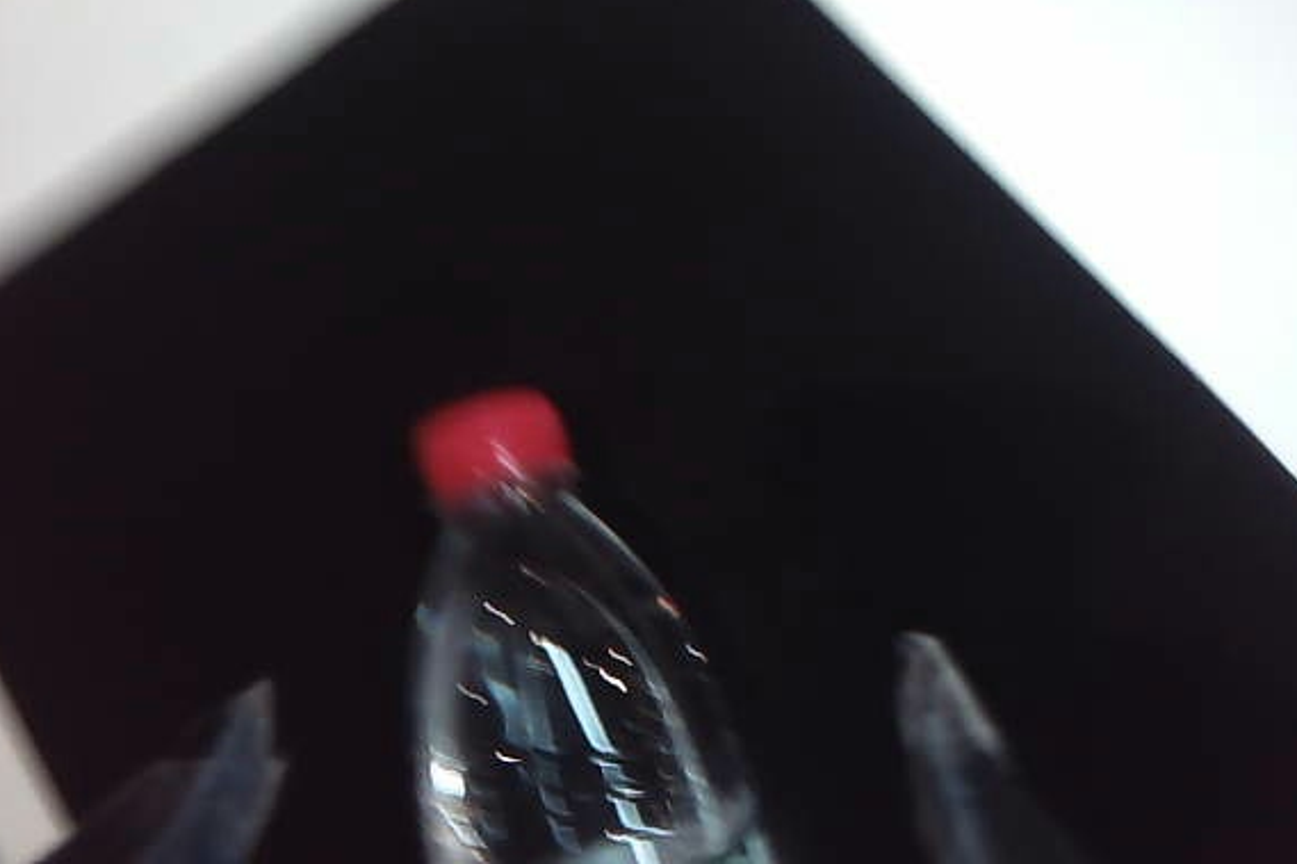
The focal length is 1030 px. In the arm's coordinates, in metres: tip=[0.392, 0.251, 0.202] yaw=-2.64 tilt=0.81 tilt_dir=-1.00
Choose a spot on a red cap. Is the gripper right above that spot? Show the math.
Red cap: pixel (502, 436)
Spot straight below the gripper: (682, 650)
Offset right in the picture ≈ -0.040 m
Offset up in the picture ≈ 0.042 m
Picture right, in the arm's axes = (cos(yaw), sin(yaw)) = (cos(-2.64), sin(-2.64)) = (-0.877, -0.481)
Picture up, in the arm's axes = (-sin(yaw), cos(yaw)) = (0.481, -0.877)
Move = offset right × picture right + offset up × picture up = -0.040 × (-0.877, -0.481) + 0.042 × (0.481, -0.877) = (0.055, -0.018) m
Target = tip + move = (0.392, 0.251) + (0.055, -0.018) = (0.447, 0.233) m
Length of the move = √(0.055² + (-0.018)²) = 0.058 m
Lined up (within 0.02 m)? 0.058 ≥ 0.02, so no
